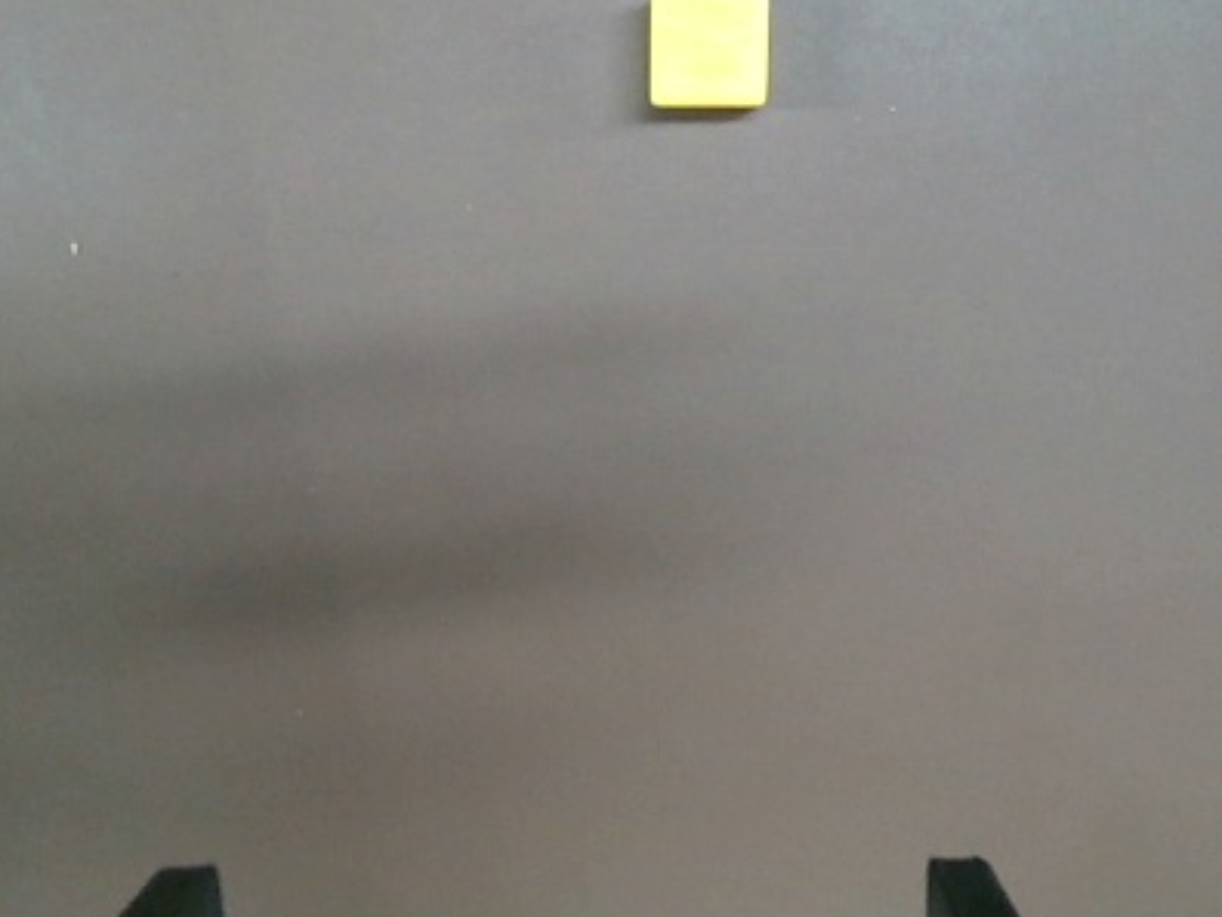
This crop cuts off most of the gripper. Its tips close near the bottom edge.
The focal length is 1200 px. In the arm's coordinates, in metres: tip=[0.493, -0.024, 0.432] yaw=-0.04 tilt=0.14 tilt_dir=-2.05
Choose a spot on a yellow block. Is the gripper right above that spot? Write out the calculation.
Yellow block: at (705, 26)
Going straight down, the gripper lands at: (678, 351)
Gap right in the picture ≈ 0.015 m
Gap up in the picture ≈ 0.148 m
Picture right, in the arm's axes = (cos(yaw), sin(yaw)) = (cos(-0.04), sin(-0.04)) = (0.999, -0.040)
Picture up, in the arm's axes = (-sin(yaw), cos(yaw)) = (0.040, 0.999)
Move = gap right × picture right + gap up × picture up = 0.015 × (0.999, -0.040) + 0.148 × (0.040, 0.999) = (0.021, 0.147) m
Target = tip + move = (0.493, -0.024) + (0.021, 0.147) = (0.514, 0.123) m
Distance to move = √(0.021² + 0.147²) = 0.148 m
Lined up (within 0.02 m)? 0.148 ≥ 0.02, so no
